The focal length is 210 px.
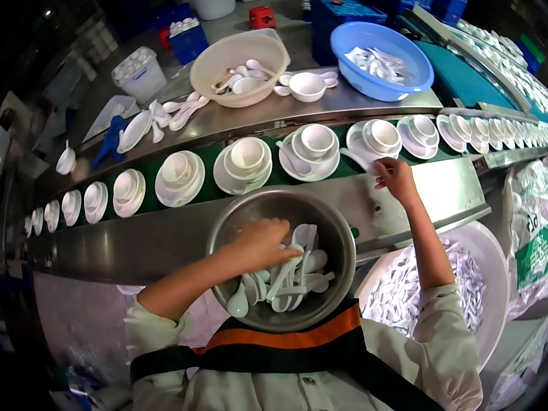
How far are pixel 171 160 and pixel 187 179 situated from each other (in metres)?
0.07

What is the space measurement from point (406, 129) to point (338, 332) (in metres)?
0.55

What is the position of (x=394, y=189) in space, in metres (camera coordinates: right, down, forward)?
(0.225, -0.028, 0.348)

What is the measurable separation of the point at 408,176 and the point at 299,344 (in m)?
0.34

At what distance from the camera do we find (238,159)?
49.5 cm

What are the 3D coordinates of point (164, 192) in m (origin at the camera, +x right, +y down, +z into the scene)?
(-0.299, -0.033, 0.521)

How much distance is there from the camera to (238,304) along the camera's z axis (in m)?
0.32

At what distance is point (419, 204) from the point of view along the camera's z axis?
1.036ft

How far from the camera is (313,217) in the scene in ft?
1.33

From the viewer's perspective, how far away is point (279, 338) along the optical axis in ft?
0.85

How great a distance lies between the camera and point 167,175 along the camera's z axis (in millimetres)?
491

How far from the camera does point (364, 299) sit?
52.7 centimetres

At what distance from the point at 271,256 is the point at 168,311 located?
182mm

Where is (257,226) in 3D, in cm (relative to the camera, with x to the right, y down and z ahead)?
(-2.5, 3.2, 32.2)

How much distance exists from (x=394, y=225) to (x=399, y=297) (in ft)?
1.67

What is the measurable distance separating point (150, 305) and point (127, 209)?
39.7 cm

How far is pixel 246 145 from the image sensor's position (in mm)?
504

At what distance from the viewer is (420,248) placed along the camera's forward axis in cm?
31.9
